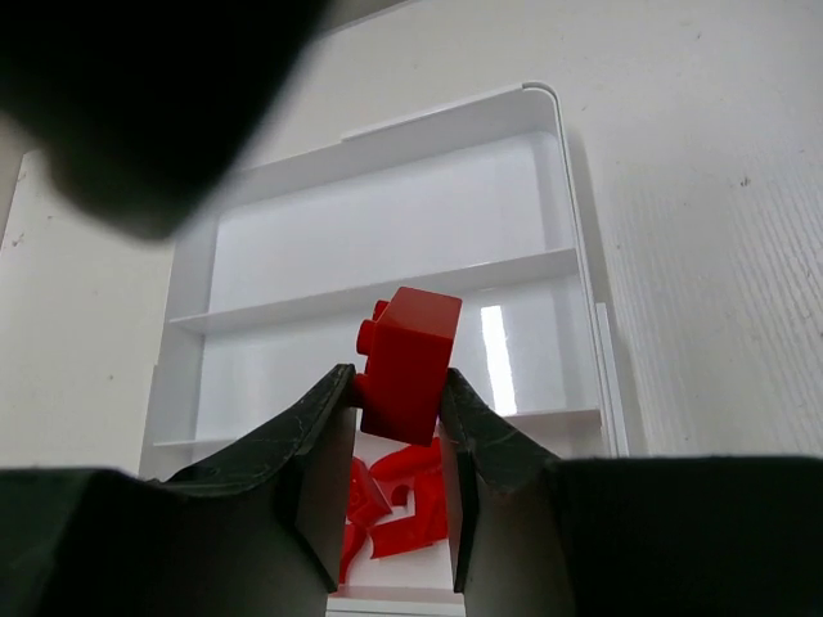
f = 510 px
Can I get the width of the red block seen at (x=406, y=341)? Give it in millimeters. About 19mm.
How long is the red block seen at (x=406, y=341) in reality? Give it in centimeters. About 4.1cm.
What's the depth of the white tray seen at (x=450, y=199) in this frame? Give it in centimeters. About 31.9cm.
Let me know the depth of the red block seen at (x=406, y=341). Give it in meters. About 0.119m.
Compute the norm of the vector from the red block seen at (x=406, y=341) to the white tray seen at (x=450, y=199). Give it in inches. About 8.5in.
